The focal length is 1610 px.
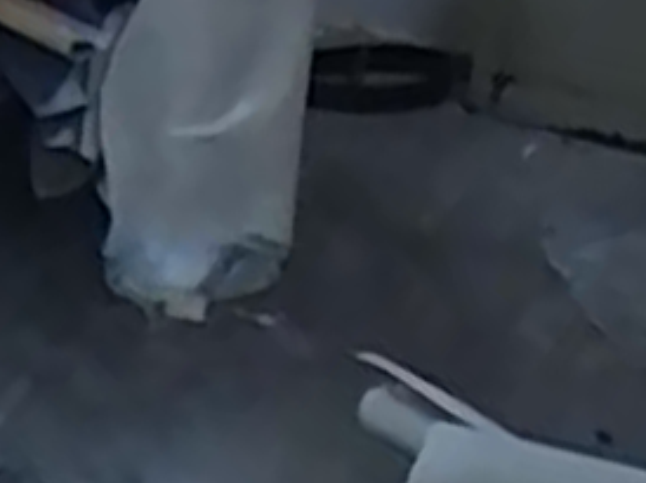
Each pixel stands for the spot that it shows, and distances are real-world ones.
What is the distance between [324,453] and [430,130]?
1.517ft

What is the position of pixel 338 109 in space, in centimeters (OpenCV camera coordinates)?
(1.5, -13.2, 161.8)

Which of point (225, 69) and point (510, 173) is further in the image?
point (510, 173)

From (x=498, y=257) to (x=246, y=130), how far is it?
0.874ft

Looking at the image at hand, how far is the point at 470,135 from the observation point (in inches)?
63.25

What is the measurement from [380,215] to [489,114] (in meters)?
0.18

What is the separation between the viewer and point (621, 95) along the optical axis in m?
1.52

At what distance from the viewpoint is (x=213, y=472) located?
4.124 feet

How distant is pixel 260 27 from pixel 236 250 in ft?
0.69

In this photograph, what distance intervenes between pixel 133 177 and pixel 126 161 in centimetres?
1.5

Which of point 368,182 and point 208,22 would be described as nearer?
point 208,22

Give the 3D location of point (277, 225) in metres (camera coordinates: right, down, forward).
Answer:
(-0.040, -0.014, 1.413)

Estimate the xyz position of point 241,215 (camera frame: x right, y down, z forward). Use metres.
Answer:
(-0.070, -0.022, 1.391)

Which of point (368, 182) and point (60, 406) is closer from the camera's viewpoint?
point (60, 406)

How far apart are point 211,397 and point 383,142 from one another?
15.29 inches

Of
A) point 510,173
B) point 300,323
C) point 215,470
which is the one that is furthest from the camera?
point 510,173

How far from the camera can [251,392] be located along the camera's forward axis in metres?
1.32

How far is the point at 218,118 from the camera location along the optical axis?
134.4 centimetres

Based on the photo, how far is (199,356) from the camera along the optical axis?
135.9cm

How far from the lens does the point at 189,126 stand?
4.441ft

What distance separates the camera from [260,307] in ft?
4.60

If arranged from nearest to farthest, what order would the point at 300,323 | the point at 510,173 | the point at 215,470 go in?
the point at 215,470 → the point at 300,323 → the point at 510,173

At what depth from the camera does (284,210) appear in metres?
1.41
